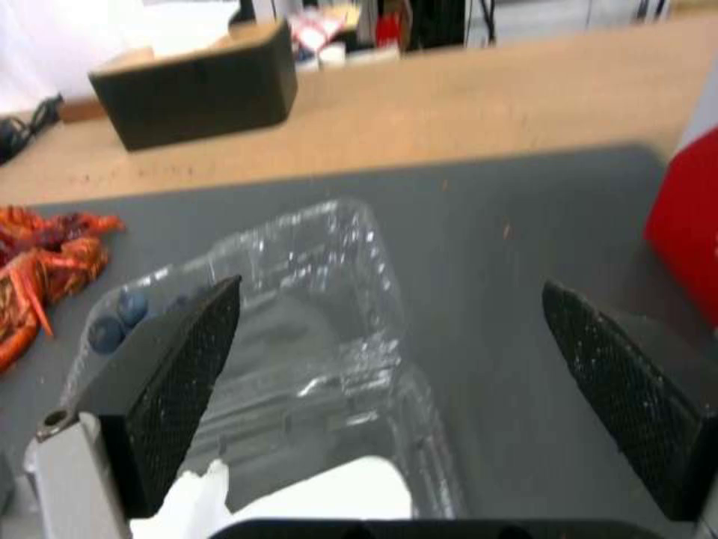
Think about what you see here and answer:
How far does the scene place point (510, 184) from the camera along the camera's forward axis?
0.303m

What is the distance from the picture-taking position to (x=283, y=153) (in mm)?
405

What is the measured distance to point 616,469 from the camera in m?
0.168

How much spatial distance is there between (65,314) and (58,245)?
0.057m

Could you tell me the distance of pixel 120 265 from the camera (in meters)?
0.327

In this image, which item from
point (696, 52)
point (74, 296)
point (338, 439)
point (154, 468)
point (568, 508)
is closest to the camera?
point (154, 468)

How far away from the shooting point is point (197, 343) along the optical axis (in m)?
0.091

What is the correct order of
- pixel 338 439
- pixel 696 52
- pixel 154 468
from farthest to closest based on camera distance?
pixel 696 52
pixel 338 439
pixel 154 468

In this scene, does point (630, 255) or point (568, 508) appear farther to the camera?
point (630, 255)

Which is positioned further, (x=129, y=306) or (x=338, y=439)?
(x=129, y=306)

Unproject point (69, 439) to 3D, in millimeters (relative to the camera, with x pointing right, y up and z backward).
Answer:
(-49, -20, -60)

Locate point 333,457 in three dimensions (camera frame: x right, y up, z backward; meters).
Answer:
(-0.015, -0.072, -0.193)

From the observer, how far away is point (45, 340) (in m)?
0.283

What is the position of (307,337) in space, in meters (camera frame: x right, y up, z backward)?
(-0.035, -0.031, -0.242)

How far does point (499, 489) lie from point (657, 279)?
150mm

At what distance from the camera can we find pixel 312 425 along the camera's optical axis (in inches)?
8.08

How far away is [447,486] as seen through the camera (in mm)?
175

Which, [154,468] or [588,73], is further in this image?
[588,73]

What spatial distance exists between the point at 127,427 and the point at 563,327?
0.366 feet

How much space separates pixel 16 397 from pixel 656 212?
44.7 cm

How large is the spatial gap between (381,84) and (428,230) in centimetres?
24.6

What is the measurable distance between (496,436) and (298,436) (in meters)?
0.106

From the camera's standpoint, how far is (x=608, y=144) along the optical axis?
0.314 m
